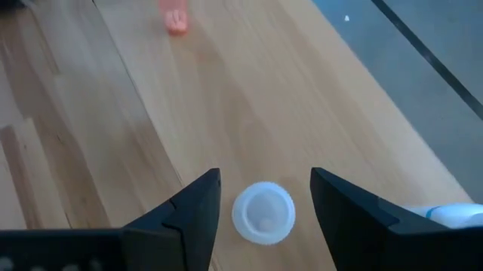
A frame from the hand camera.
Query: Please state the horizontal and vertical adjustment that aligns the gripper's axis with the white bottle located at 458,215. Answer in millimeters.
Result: Right 97mm, then down 25mm
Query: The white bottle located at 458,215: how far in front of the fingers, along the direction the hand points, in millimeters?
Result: Approximately 6mm
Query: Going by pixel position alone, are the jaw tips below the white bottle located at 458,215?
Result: No
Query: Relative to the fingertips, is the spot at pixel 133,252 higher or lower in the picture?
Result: Lower
